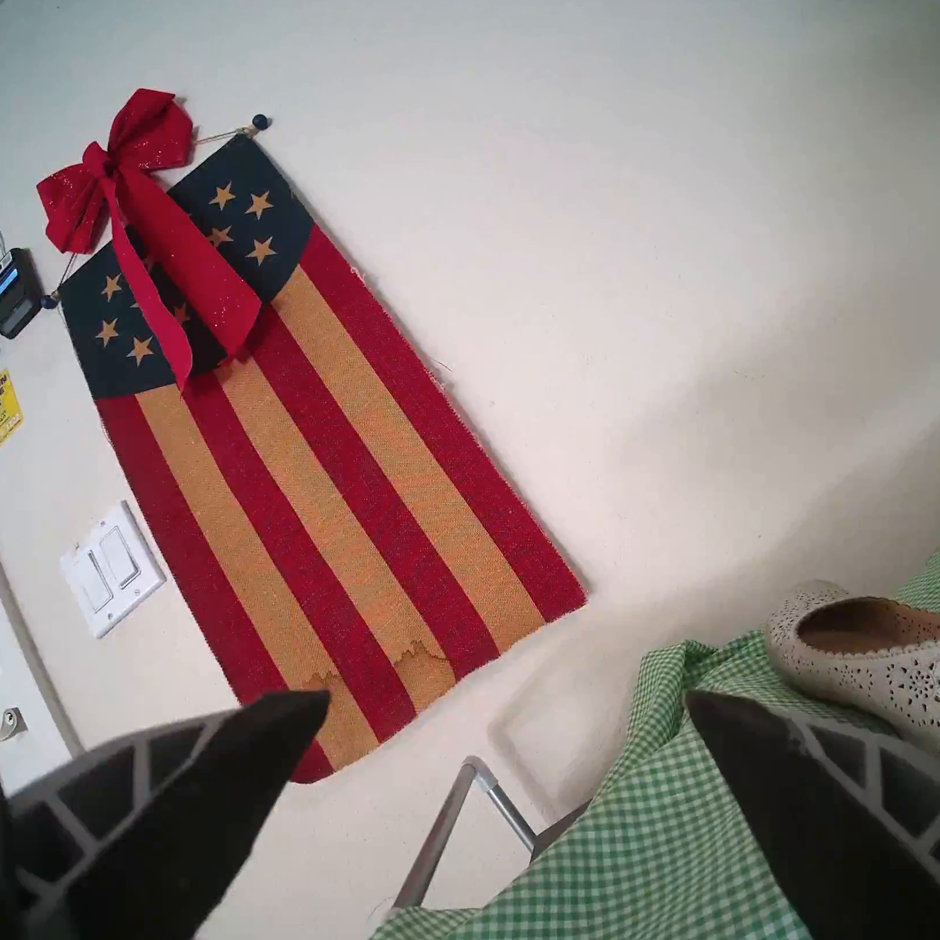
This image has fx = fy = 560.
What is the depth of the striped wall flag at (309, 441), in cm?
58.8
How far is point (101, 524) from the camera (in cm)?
59.2
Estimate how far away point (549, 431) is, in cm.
54.1
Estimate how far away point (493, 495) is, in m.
0.54
